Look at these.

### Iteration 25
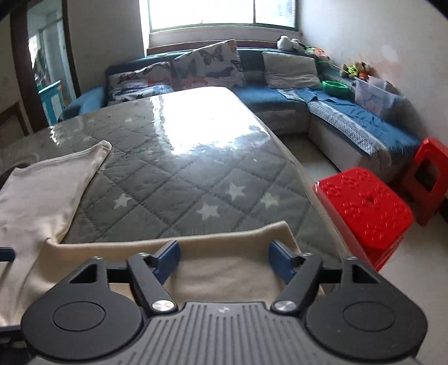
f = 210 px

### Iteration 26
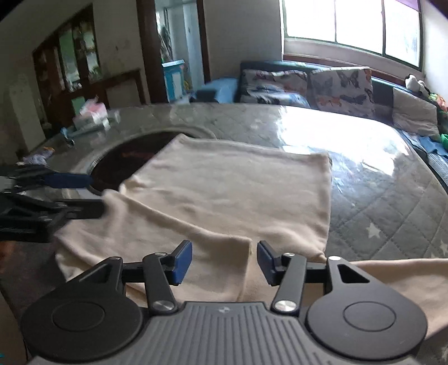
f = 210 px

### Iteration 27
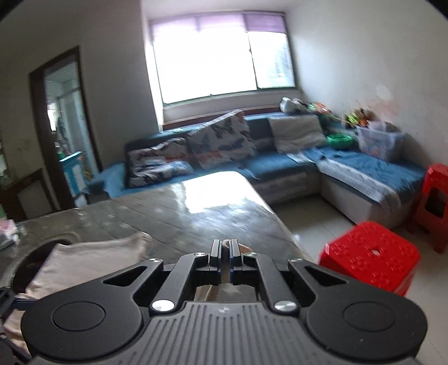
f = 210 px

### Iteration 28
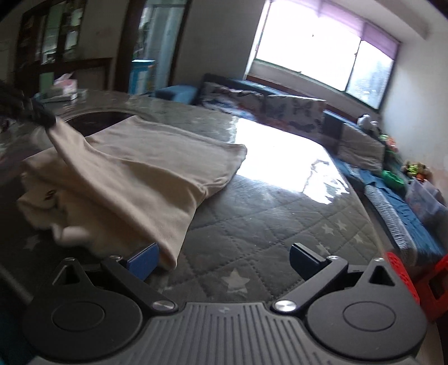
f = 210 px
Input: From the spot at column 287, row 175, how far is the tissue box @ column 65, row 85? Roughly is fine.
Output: 80 centimetres
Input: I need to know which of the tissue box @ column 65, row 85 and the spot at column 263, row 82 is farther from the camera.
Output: the spot at column 263, row 82
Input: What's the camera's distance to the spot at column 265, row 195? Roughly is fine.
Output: 30 centimetres
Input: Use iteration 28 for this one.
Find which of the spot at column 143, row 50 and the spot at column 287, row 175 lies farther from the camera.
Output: the spot at column 143, row 50
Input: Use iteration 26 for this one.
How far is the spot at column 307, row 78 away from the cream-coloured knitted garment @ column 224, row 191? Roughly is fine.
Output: 184 centimetres
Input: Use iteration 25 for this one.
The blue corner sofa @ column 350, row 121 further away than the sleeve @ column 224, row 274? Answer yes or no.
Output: yes
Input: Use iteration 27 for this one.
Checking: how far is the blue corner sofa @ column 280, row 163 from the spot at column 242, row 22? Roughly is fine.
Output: 230 centimetres
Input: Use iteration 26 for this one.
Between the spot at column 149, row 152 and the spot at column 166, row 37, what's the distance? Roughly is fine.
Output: 401 centimetres
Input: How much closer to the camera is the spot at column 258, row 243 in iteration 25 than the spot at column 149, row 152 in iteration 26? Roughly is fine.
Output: 24 centimetres
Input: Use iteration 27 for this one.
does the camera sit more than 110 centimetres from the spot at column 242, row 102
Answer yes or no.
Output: yes
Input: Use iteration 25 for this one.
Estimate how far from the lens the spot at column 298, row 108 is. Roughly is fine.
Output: 144 centimetres
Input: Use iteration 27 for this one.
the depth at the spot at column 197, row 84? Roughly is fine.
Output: 259 centimetres
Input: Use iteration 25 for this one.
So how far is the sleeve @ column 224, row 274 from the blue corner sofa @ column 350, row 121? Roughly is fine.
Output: 140 centimetres
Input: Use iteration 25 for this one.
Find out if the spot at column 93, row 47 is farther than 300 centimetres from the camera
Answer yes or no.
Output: no
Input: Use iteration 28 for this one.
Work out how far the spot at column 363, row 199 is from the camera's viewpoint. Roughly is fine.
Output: 146 centimetres
